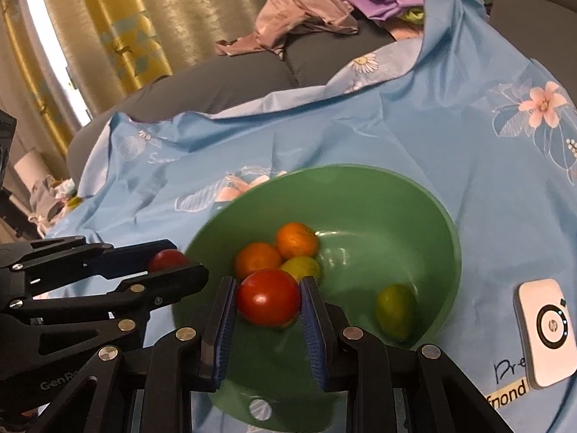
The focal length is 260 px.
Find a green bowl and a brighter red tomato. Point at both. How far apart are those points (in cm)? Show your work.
Green bowl: at (382, 230), depth ≈ 22.9 cm
Brighter red tomato: at (268, 298), depth ≈ 10.5 cm
Difference in the image plane ≈ 10.8 cm
Depth difference = 22.9 − 10.5 = 12.4 cm
Distance = √(difference in the image plane² + depth difference²) = √(10.8² + 12.4²) = 16.4 cm
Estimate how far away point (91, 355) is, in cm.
6.3
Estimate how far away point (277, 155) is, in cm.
43.7
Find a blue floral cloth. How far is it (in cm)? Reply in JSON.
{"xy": [449, 108], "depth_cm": 41.0}
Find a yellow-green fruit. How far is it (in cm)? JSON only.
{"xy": [397, 303], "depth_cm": 16.0}
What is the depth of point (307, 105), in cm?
54.8
